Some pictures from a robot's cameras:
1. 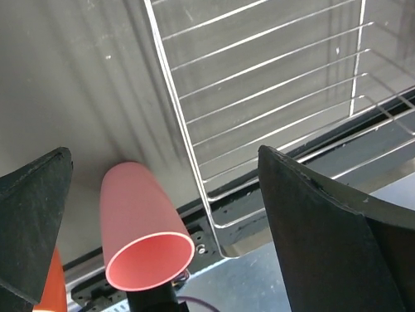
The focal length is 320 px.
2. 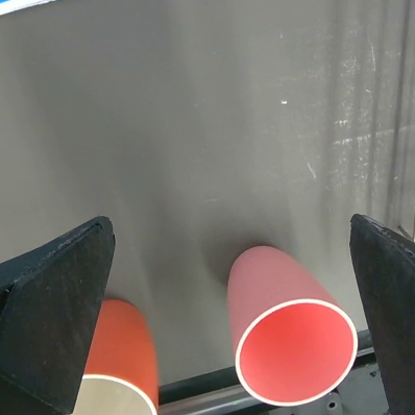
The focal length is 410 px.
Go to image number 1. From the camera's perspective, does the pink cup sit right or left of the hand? left
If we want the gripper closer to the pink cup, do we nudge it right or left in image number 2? right
